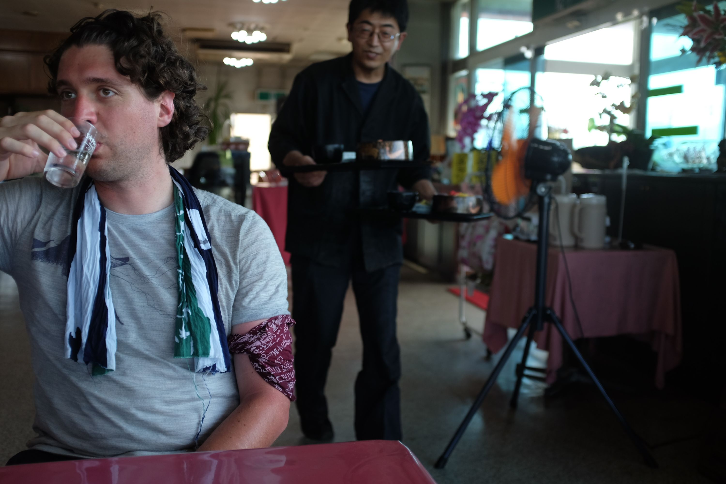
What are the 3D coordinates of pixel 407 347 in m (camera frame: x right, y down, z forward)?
(0.26, 0.60, 3.46)

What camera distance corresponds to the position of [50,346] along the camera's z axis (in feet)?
3.45

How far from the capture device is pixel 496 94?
3471mm

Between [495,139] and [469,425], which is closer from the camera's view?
[495,139]

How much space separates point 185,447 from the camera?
3.37 feet

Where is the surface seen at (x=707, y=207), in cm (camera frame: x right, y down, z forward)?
(150, -15, 264)

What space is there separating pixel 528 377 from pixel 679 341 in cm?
74

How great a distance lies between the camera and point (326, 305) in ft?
7.00

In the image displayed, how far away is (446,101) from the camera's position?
20.9 ft

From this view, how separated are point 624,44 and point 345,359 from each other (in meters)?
2.69

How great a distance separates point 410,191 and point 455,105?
14.4ft

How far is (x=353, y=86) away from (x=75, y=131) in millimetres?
1336

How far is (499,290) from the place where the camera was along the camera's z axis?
2.83 metres

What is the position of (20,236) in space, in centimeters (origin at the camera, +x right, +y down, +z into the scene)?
(-62, -1, 109)

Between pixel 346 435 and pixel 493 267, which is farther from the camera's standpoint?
pixel 493 267

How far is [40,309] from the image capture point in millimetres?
1061

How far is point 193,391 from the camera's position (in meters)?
1.04

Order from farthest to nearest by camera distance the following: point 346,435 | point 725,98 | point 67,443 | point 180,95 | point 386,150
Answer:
point 725,98 > point 346,435 > point 386,150 > point 180,95 > point 67,443

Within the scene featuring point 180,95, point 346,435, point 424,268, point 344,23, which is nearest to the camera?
point 180,95

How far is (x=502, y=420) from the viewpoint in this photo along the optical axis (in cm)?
250

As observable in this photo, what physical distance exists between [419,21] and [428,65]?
441 mm

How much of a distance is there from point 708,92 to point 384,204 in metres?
1.83

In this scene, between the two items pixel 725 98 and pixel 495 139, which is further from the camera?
pixel 725 98
